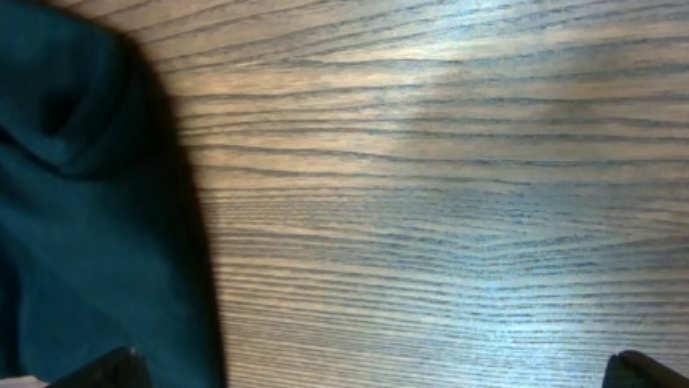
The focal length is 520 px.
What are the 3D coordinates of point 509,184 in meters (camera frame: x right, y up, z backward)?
(0.060, 0.003, -0.185)

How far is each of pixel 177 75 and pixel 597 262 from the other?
18.2 cm

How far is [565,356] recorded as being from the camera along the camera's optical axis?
0.201 m

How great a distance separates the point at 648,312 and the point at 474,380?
3.02 inches

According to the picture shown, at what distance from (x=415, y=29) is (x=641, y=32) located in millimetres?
72

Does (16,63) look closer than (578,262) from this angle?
No

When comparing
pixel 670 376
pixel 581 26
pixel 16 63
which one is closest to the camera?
pixel 670 376

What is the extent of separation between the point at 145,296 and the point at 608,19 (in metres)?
0.222

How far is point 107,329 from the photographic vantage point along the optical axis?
0.279 m

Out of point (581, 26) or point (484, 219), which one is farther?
point (484, 219)

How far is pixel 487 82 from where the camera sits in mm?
175

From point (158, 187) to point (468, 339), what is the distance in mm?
148

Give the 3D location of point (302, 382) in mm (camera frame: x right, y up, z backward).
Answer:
(-20, -93, -258)

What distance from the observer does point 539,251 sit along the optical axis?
0.189m

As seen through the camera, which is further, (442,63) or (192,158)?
(192,158)

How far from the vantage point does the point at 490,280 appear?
0.659 ft

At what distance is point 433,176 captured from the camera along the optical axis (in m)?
0.195

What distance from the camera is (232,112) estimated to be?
21.8cm

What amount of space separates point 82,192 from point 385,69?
0.136 metres

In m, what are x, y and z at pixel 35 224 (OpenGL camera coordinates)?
(-0.140, -0.014, -0.242)

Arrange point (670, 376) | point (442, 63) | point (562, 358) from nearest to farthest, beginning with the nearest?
1. point (670, 376)
2. point (442, 63)
3. point (562, 358)

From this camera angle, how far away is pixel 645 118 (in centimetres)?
16.1

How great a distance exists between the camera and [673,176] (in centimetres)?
16.3
